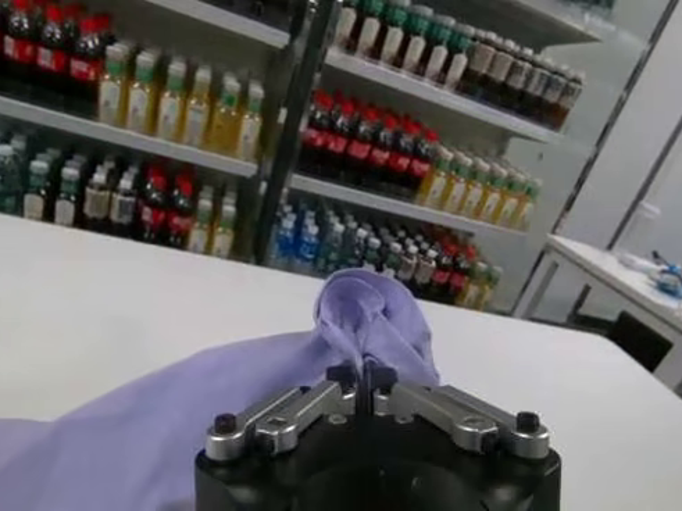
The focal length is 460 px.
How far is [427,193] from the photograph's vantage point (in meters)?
1.501

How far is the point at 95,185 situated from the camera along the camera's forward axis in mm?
1235

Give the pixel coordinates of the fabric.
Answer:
(368, 324)

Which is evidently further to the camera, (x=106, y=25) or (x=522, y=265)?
(x=522, y=265)

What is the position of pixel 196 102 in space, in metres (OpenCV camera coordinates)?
(-0.386, -0.408, 1.219)

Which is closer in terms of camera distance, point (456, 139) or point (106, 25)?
point (106, 25)

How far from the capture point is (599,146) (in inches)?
57.41

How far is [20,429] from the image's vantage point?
0.906 ft

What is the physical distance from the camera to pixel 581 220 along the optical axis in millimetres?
2443

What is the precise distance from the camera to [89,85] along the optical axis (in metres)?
1.148

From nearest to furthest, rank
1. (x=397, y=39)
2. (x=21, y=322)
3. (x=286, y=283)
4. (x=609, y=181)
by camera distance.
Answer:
(x=21, y=322), (x=286, y=283), (x=397, y=39), (x=609, y=181)

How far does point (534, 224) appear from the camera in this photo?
5.384 feet

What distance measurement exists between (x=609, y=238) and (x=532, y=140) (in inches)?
46.11

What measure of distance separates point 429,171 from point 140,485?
4.464ft

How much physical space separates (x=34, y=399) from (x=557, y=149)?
1.678 metres

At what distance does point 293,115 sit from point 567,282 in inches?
81.66

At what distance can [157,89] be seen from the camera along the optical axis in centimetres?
120.7

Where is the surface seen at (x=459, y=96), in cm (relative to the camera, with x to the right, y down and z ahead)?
(35.1, -47.2, 137.2)
